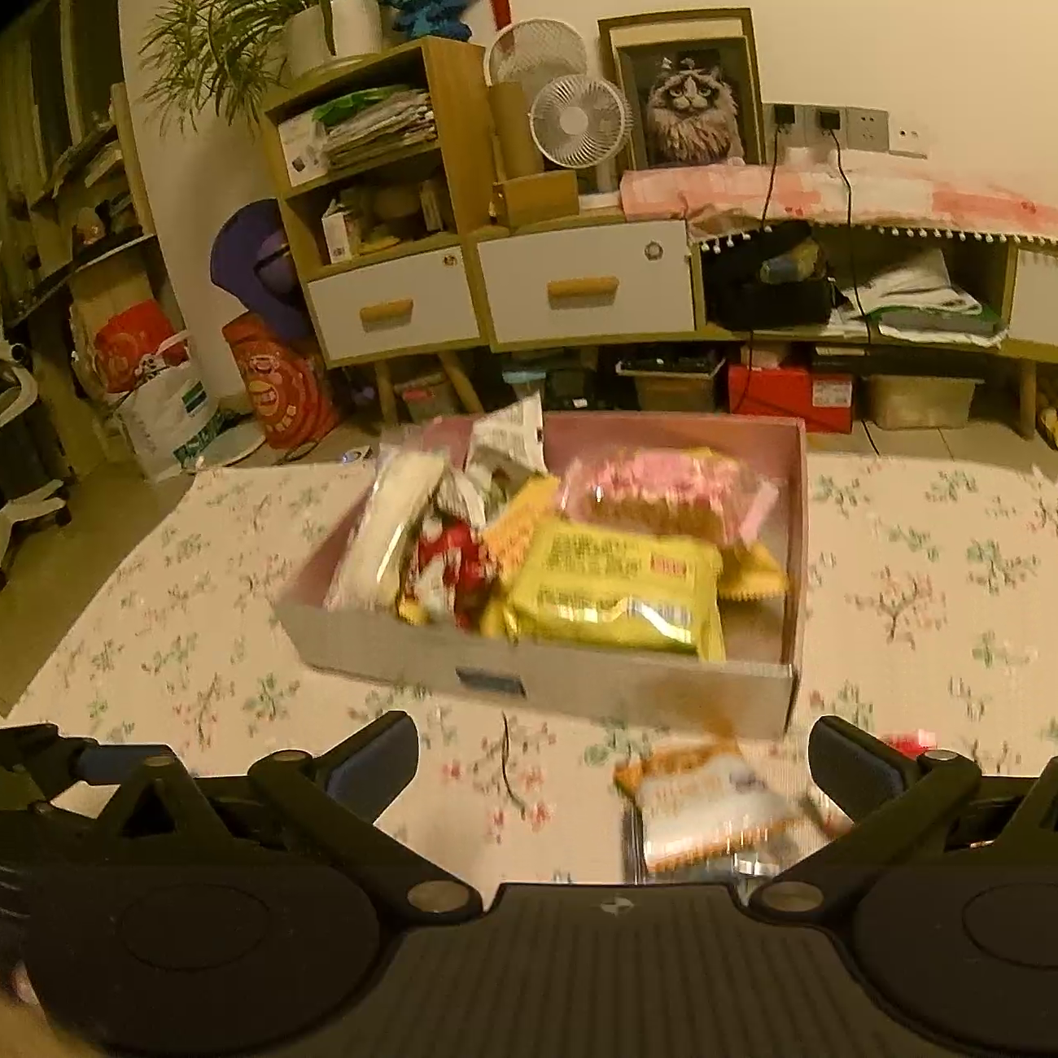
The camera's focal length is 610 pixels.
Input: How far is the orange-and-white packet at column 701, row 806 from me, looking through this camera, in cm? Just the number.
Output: 17.8
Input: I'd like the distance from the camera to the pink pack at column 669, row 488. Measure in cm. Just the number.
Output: 25.9
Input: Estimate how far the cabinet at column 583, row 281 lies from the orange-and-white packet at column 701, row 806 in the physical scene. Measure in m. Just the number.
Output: 0.932
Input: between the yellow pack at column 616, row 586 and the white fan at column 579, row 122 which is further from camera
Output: white fan
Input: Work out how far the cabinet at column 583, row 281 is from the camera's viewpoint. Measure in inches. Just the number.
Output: 36.2
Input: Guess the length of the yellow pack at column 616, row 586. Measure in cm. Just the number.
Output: 8.4
